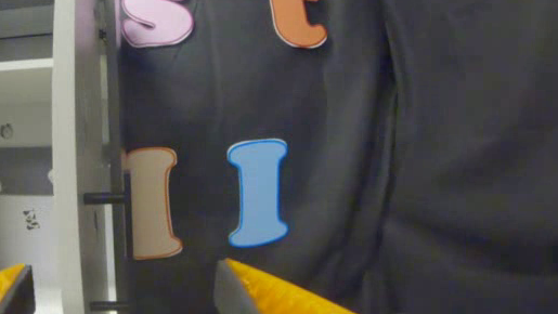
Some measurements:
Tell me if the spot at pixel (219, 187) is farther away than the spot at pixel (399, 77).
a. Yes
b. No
b
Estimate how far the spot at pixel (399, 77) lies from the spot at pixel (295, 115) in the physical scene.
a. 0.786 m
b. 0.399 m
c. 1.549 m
b
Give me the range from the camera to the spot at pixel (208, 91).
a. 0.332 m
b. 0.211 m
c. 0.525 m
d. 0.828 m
d
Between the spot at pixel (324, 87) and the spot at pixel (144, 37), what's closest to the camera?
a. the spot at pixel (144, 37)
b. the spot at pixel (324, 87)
a
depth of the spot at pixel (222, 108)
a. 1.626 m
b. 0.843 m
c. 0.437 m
b
